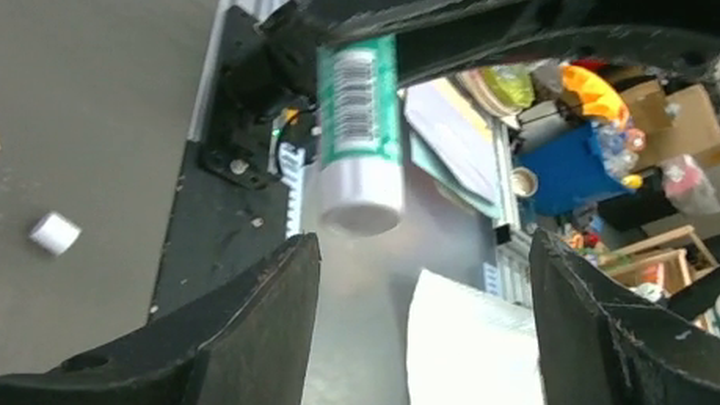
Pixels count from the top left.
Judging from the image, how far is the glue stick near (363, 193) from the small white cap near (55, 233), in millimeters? About 337 millimeters, straight-line.
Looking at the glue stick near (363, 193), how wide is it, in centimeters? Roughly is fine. Best guess: 2 centimeters.
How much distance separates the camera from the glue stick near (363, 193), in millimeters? Estimated at 132 millimeters.
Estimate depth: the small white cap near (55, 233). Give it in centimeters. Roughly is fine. Approximately 39 centimeters.
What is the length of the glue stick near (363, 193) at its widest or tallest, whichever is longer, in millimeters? It's about 47 millimeters long.
